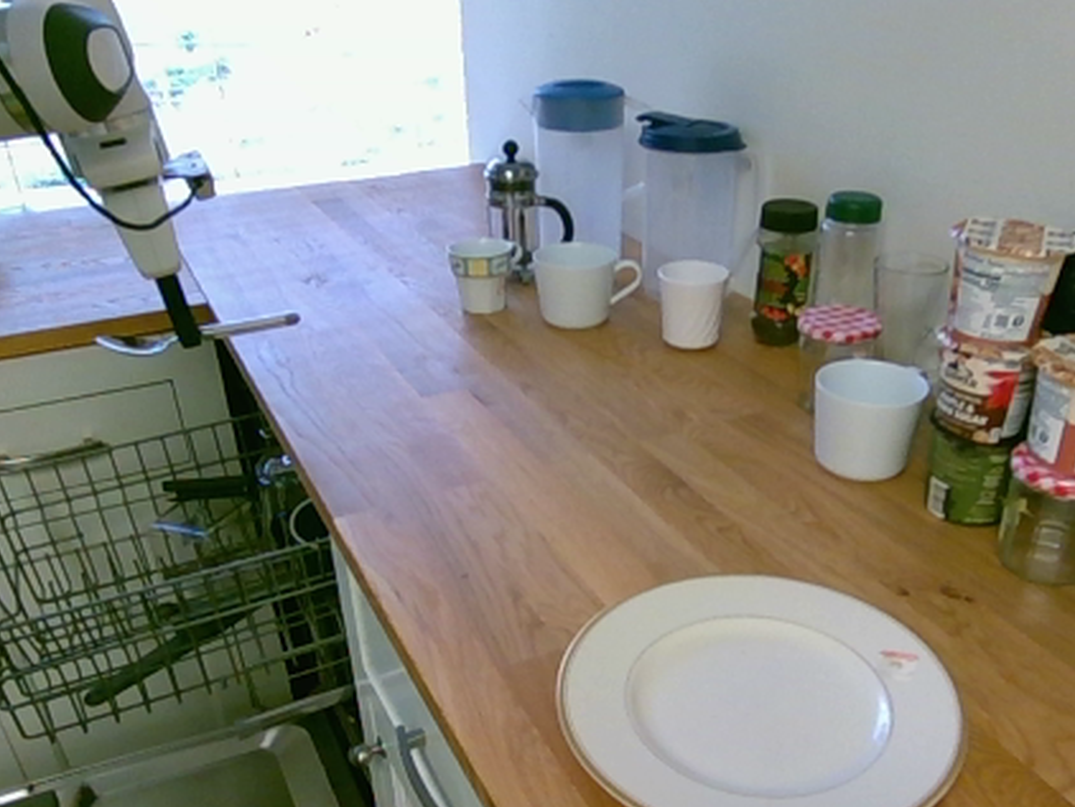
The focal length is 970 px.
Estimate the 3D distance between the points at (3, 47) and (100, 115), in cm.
7.6
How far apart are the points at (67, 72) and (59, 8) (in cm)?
4.8
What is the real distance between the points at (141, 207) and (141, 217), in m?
0.008
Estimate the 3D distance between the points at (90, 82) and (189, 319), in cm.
26.0
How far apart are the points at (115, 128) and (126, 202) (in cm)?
7.0
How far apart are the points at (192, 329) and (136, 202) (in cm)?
16.8
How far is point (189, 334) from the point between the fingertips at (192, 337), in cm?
1.3
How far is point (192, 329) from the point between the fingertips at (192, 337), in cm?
1.7
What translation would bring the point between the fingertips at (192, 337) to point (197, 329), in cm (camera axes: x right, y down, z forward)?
1.0, -0.5, -1.2
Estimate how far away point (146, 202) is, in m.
0.833
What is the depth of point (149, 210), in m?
0.835
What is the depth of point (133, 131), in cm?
84.7
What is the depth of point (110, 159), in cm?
81.8
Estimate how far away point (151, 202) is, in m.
0.834
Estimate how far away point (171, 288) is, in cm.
94.4
